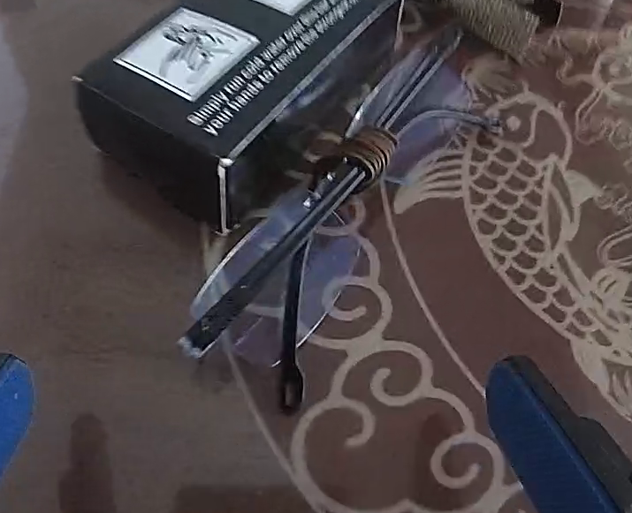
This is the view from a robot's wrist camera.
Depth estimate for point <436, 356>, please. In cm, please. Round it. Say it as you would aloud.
fourteen centimetres

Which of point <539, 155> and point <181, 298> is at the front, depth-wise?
point <181, 298>

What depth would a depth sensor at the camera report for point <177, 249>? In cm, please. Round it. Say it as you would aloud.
fifteen centimetres

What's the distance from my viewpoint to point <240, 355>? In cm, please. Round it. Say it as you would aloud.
fourteen centimetres

